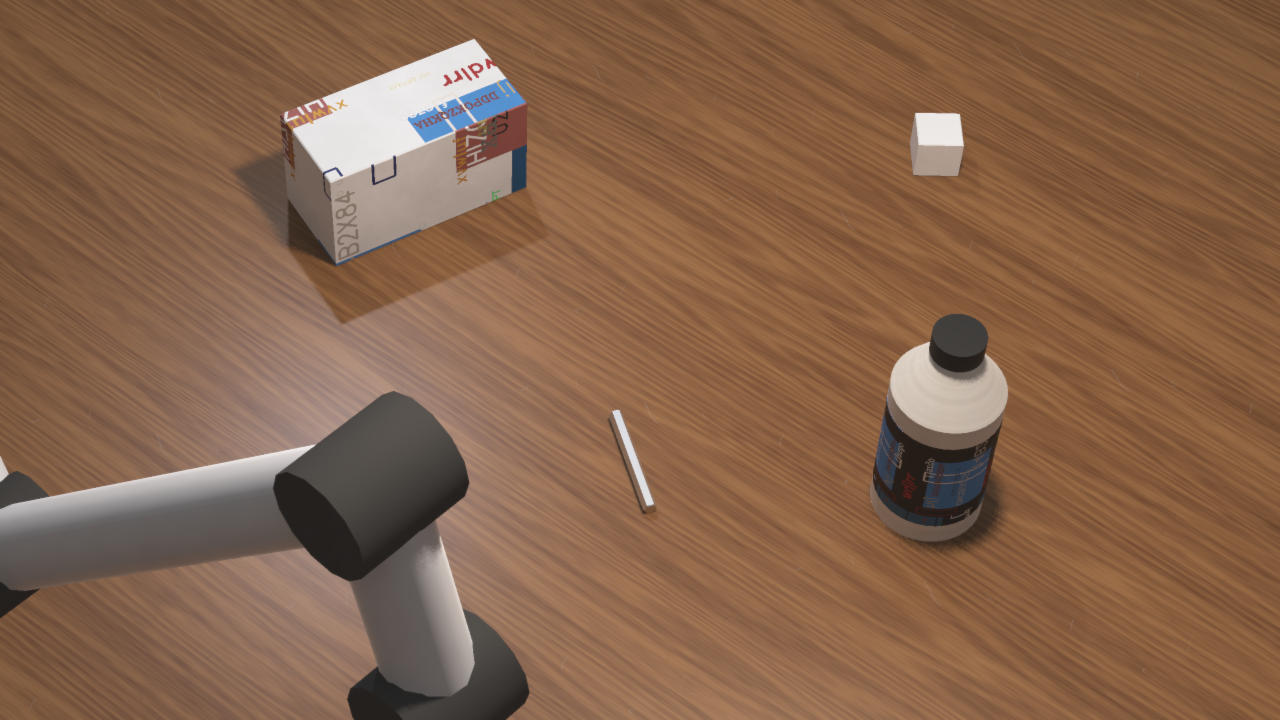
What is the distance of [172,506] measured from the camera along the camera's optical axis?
3.733ft

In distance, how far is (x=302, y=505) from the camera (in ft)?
3.48

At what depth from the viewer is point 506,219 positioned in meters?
1.60

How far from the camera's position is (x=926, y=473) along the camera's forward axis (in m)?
1.41

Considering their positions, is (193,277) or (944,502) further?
(193,277)

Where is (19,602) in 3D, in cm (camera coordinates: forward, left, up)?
(126.6, 30.5, -11.9)

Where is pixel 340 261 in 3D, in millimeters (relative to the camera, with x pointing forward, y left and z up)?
(1570, 182, 60)

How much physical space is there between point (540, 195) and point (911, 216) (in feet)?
0.77

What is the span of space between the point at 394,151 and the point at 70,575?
0.41 metres

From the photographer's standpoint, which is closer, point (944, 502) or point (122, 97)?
point (944, 502)

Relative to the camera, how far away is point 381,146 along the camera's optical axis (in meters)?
1.53

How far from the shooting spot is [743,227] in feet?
5.27

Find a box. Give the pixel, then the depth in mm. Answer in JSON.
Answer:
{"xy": [405, 151], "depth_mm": 1533}

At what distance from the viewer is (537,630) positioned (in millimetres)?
1410

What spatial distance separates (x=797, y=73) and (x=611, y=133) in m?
0.14

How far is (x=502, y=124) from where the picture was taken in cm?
156.4

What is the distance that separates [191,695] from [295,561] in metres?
0.10

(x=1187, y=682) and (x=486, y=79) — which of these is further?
(x=486, y=79)
